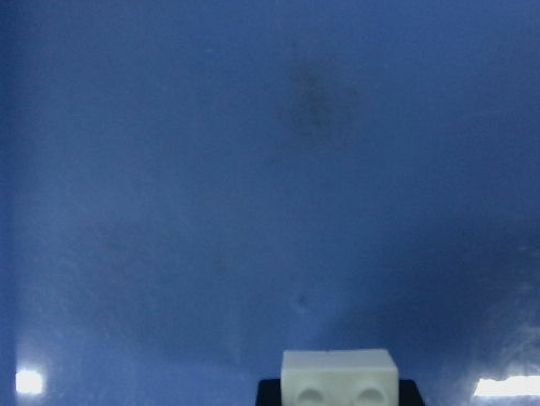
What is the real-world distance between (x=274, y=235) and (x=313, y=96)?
0.05 m

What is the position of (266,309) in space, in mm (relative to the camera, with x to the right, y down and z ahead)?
(-1, 35, 166)

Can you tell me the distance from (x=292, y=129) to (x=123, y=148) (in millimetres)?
56

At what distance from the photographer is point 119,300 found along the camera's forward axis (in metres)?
0.17

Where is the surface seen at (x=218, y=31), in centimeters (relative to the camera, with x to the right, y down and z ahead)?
(-1.7, -5.5, 16.6)

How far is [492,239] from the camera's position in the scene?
0.517 ft

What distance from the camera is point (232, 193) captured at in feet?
0.55

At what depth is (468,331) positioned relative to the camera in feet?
0.52

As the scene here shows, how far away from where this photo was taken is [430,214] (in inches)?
6.28

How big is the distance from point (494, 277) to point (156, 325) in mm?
113

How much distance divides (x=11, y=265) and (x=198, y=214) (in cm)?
6.7

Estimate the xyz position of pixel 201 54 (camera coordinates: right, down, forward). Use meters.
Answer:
(-0.022, -0.048, 0.166)

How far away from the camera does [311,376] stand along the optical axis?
140 millimetres

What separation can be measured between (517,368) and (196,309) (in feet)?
0.36

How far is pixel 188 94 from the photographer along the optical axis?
0.17 meters

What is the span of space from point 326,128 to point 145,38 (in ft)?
0.21

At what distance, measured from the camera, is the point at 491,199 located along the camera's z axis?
0.517 feet

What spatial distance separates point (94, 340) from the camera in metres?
0.17
